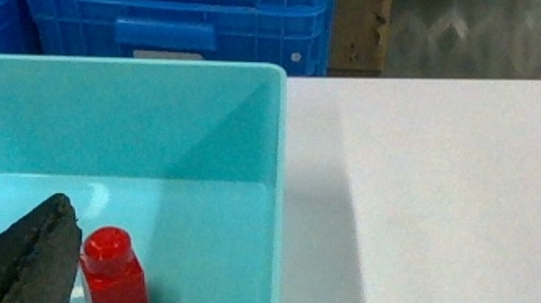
What vertical jog, in the gripper frame, puts the fingertips in line with the red block? Answer in m. Roughly is fine. Positive means down.
+0.20
Suppose you drive the end effector forward by 0.3 m. Would you still come up short of the red block? Answer yes or no.
No
how far left or right do the fingers have to go to be in line with the red block
Answer in m. Roughly is fine. Count right as positive.
-0.10
